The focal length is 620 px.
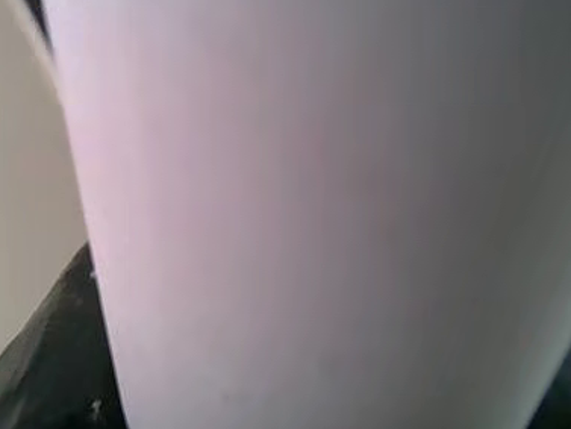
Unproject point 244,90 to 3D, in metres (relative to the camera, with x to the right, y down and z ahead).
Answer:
(-0.003, -0.010, 0.046)

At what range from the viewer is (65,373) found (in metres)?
0.061

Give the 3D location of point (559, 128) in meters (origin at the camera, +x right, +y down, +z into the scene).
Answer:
(0.021, -0.007, 0.049)

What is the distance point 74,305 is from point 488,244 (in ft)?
0.145

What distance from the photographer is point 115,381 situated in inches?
2.41

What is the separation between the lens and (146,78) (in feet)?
0.157

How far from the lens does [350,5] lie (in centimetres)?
4.2

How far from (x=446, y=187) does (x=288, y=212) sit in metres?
0.013

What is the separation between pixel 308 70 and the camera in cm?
4.5

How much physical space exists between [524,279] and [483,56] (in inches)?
0.90

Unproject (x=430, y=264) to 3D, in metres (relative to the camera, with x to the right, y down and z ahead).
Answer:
(0.012, 0.004, 0.054)

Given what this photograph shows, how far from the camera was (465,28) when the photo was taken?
0.142ft

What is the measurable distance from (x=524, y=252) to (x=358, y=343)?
17 millimetres

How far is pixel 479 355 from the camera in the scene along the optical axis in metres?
0.061

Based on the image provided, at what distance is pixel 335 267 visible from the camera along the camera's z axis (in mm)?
53

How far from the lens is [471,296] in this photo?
0.186 feet
